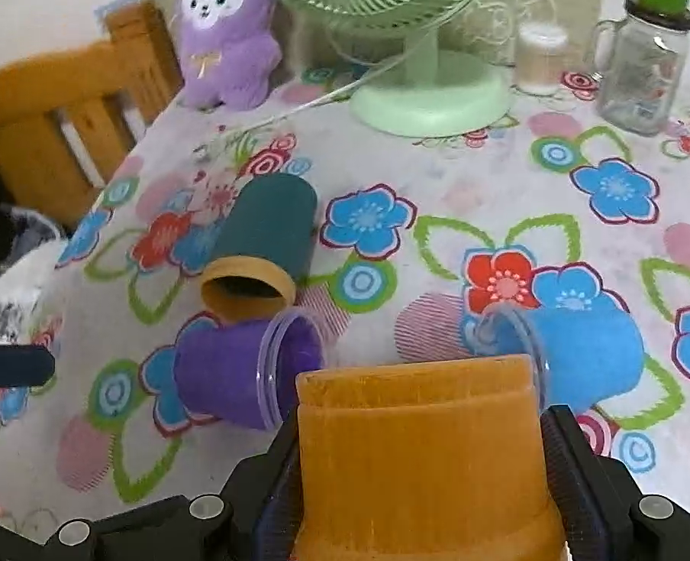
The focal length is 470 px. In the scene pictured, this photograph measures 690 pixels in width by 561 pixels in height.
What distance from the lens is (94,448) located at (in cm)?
29.3

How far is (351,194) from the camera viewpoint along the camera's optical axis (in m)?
0.40

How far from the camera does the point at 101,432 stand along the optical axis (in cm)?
30.1

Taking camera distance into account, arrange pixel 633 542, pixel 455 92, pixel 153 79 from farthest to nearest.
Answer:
pixel 153 79
pixel 455 92
pixel 633 542

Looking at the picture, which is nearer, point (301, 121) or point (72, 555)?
point (72, 555)

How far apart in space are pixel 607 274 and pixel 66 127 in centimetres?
87.4

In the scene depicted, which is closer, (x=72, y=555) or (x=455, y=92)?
(x=72, y=555)

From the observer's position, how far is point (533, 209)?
1.183 ft

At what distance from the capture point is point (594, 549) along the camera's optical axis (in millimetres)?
63

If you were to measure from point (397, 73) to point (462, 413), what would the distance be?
1.555 ft

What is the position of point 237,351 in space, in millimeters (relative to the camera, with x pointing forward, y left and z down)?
(243, 57, 37)

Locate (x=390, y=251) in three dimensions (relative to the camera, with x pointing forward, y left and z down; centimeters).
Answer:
(35.6, -3.4, -2.2)

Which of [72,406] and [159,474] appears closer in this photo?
[159,474]

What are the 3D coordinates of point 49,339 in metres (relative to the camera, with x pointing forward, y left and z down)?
(0.365, 0.273, 0.050)

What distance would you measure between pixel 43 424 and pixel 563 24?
674 mm

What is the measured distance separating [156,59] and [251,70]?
0.571 feet

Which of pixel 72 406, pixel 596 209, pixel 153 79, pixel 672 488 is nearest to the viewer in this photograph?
pixel 672 488

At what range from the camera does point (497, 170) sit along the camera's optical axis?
0.40 meters

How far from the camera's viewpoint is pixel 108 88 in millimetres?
611

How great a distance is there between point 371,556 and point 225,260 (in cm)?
24.6

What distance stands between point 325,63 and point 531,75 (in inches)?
10.67

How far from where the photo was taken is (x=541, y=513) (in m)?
0.08

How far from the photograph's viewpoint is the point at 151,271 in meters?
0.39
